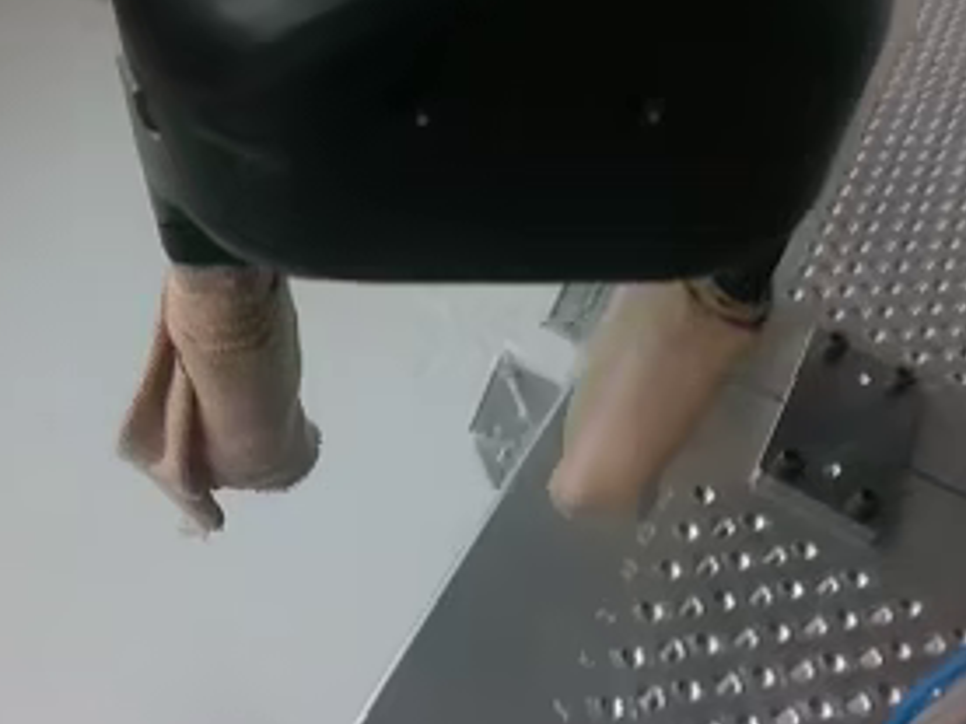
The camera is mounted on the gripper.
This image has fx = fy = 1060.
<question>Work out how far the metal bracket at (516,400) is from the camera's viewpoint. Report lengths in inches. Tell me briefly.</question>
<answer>17.0 inches, roughly.</answer>
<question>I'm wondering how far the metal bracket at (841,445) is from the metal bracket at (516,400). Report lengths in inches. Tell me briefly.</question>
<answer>Close to 5.1 inches.</answer>
